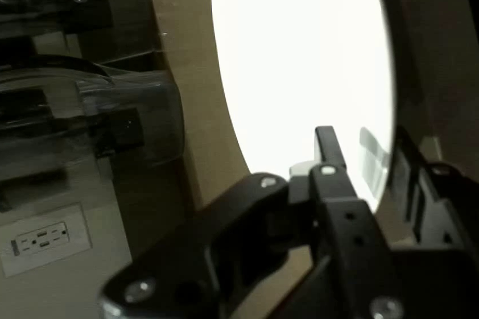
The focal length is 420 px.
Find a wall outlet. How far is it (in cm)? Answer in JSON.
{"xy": [42, 241], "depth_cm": 65.8}
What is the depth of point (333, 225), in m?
0.09
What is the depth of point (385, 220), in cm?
21.5
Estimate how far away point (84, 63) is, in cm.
52.8
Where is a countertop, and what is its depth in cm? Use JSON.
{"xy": [181, 13], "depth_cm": 48.8}
